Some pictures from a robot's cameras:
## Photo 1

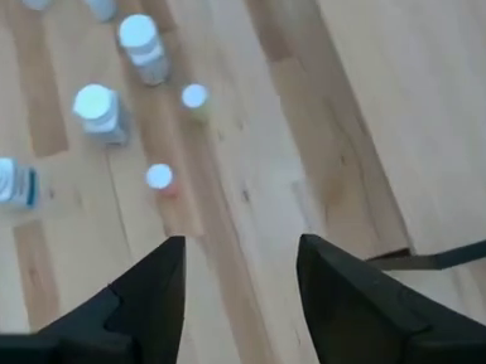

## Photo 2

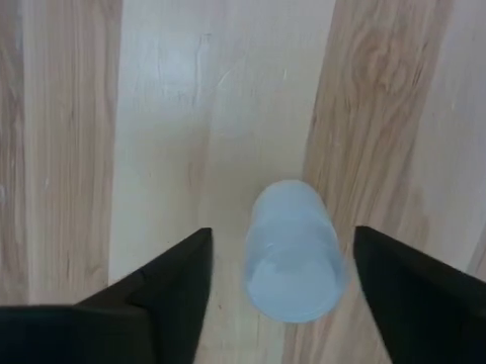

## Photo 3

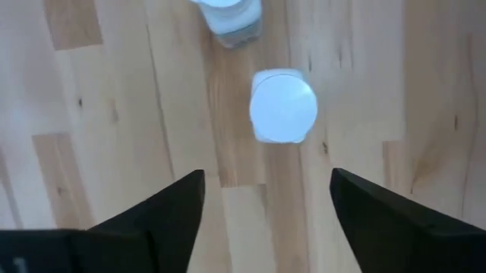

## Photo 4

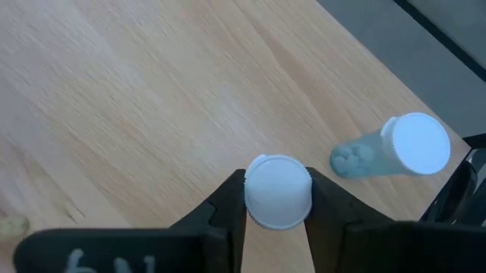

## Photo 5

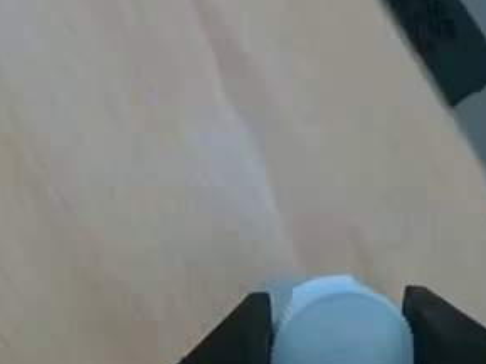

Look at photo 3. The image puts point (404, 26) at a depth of 0.21 m.
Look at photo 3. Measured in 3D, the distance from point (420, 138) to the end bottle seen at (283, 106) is 0.17 m.
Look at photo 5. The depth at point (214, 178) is 0.18 m.
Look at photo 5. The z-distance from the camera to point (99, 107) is 0.18 m.
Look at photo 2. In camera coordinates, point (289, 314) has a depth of 0.09 m.
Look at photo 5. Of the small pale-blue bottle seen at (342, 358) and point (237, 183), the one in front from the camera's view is the small pale-blue bottle seen at (342, 358).
